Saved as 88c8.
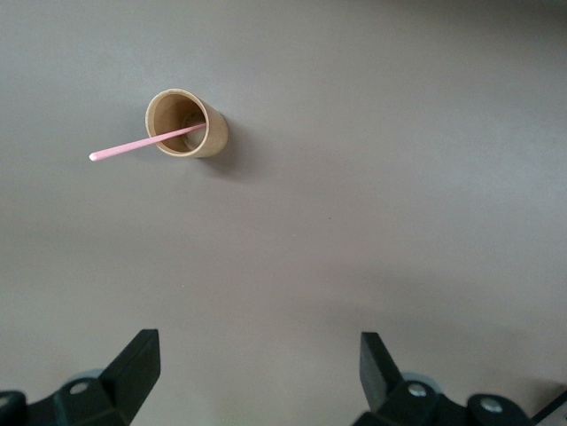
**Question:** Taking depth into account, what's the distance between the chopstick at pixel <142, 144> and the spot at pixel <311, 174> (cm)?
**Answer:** Roughly 26.1 centimeters.

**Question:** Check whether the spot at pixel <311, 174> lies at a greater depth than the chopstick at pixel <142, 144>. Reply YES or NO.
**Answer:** YES.

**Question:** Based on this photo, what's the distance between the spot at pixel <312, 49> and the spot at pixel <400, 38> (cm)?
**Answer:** Roughly 13.8 centimeters.

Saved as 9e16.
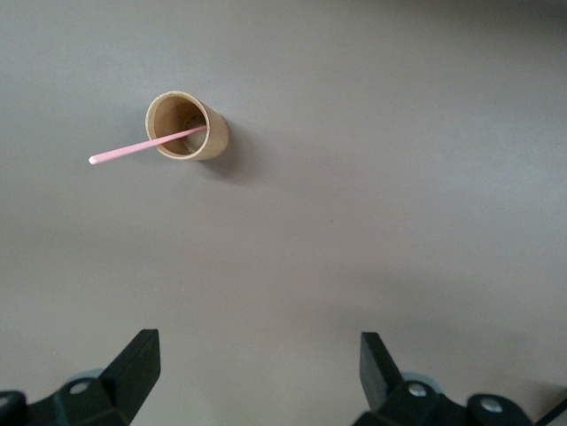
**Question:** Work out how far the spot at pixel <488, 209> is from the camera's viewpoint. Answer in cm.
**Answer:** Roughly 55.5 centimeters.

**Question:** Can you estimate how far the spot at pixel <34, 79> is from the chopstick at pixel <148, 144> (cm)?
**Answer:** Roughly 29.6 centimeters.

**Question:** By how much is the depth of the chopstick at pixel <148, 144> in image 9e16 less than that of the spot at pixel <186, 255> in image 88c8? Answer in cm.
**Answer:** 16.8 centimeters.

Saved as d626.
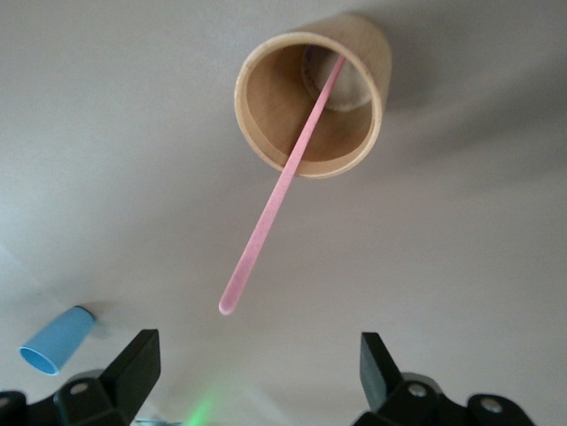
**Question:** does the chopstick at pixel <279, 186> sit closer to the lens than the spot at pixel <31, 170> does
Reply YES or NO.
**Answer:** YES.

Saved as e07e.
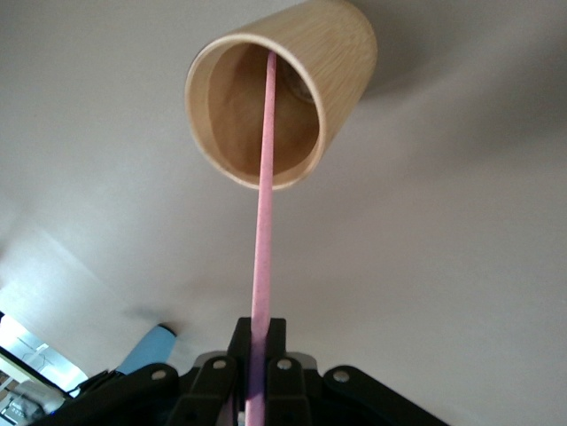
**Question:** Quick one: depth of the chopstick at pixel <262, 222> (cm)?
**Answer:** Roughly 16.2 centimeters.

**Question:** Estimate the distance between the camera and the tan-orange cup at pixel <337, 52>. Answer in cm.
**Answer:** Roughly 17.9 centimeters.

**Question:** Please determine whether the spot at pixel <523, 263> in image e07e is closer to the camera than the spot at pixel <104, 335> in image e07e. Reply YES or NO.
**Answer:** YES.

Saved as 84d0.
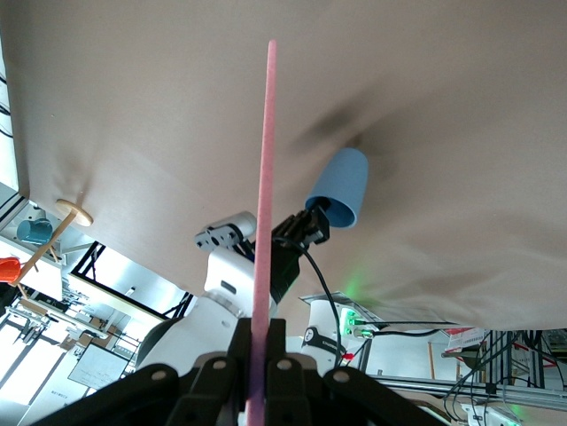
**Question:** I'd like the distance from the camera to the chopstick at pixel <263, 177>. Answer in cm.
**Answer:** Roughly 18.4 centimeters.

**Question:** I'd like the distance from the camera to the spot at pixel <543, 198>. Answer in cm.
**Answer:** Roughly 49.0 centimeters.

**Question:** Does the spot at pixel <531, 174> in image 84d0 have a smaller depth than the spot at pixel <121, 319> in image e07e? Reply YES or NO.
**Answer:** YES.

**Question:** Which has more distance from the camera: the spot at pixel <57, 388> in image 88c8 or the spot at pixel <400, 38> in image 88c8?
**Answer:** The spot at pixel <57, 388> in image 88c8.

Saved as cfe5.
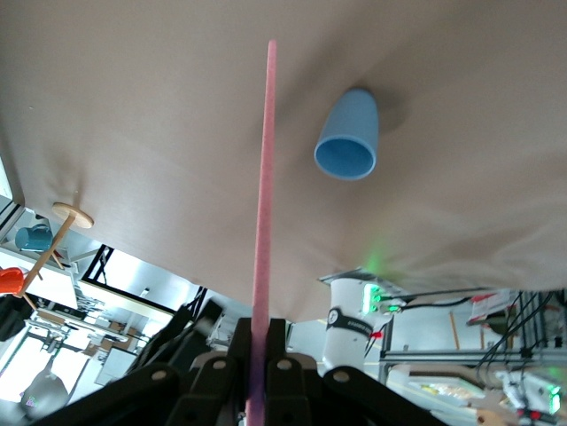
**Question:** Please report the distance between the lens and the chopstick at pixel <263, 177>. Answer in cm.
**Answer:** Roughly 18.4 centimeters.

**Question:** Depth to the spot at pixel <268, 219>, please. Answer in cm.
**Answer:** Roughly 17.1 centimeters.

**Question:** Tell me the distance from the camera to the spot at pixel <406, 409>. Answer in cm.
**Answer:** Roughly 9.4 centimeters.

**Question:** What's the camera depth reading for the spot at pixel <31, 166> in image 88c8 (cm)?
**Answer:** Roughly 56.1 centimeters.

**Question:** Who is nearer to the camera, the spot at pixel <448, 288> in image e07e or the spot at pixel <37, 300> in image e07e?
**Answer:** The spot at pixel <448, 288> in image e07e.

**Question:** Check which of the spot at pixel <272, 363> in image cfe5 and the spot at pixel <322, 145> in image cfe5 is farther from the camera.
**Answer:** The spot at pixel <322, 145> in image cfe5.

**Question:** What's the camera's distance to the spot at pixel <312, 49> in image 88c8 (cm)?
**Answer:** Roughly 53.0 centimeters.

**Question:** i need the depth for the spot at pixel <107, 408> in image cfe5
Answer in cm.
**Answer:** Roughly 9.5 centimeters.

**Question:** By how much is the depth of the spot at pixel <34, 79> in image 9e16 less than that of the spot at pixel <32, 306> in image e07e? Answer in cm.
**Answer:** 45.8 centimeters.

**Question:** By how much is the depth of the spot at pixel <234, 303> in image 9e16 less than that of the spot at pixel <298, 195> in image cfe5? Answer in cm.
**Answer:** 12.3 centimeters.

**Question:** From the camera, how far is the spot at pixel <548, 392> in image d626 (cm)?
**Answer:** Roughly 41.2 centimeters.

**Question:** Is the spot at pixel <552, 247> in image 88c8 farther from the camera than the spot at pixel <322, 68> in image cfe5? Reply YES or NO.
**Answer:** YES.

